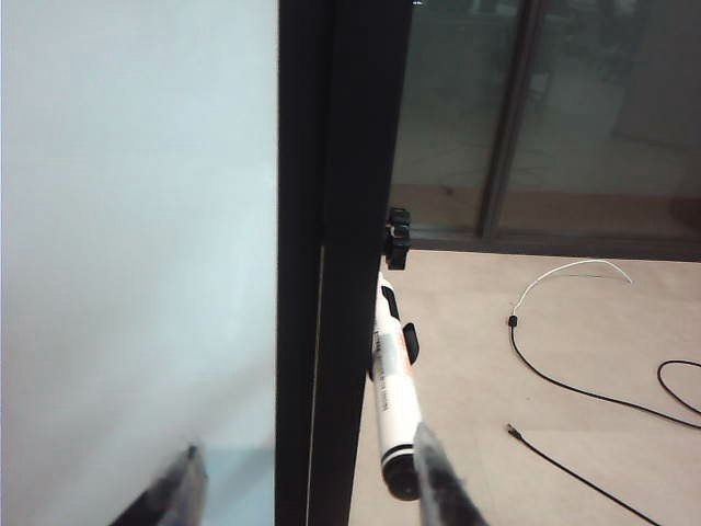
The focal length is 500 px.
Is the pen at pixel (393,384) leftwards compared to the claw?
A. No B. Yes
A.
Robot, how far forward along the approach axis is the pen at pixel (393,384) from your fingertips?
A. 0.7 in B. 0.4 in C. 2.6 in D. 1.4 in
C.
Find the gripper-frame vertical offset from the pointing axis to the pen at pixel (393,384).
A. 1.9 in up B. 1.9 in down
B.
